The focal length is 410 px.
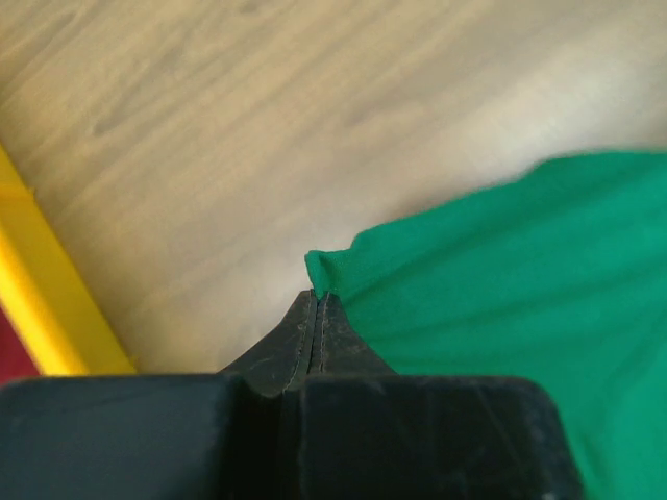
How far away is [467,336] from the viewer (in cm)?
22.1

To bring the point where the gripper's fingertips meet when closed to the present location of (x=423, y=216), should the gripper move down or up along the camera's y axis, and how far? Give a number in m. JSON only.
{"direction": "up", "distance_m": 0.038}

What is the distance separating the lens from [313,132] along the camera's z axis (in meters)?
0.24

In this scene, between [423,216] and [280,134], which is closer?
[423,216]

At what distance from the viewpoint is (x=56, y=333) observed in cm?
20.0

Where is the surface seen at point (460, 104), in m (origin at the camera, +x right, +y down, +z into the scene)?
(0.068, -0.084, 0.224)

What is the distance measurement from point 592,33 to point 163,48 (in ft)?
0.81

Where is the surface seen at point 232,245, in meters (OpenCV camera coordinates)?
(-0.062, -0.006, 0.246)

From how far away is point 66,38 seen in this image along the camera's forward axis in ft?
0.85

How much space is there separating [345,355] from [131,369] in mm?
216

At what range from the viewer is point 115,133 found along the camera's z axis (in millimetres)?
256

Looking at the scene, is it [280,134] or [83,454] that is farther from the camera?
[280,134]

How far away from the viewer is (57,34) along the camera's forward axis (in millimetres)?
261

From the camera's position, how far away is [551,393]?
216 millimetres

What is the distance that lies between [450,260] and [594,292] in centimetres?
7.5

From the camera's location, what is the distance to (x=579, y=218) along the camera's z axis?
0.20m

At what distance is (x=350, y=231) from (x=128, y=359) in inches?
6.37

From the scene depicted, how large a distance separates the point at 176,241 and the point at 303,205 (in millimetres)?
83

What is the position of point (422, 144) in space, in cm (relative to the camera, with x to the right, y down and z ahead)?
(4.8, -6.2, 22.8)

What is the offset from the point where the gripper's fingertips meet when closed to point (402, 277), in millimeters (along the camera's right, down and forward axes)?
(42, -4, 72)

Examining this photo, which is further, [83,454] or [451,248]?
[451,248]

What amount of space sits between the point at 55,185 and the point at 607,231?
0.33 meters

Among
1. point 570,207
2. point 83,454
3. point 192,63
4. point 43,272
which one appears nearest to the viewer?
point 83,454

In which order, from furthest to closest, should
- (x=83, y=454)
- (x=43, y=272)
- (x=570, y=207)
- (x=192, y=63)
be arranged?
(x=192, y=63) → (x=43, y=272) → (x=570, y=207) → (x=83, y=454)

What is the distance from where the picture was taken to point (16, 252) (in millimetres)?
209

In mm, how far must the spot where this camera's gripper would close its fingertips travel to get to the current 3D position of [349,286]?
73

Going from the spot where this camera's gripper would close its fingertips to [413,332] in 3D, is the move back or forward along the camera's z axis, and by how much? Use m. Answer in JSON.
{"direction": "forward", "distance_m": 0.076}
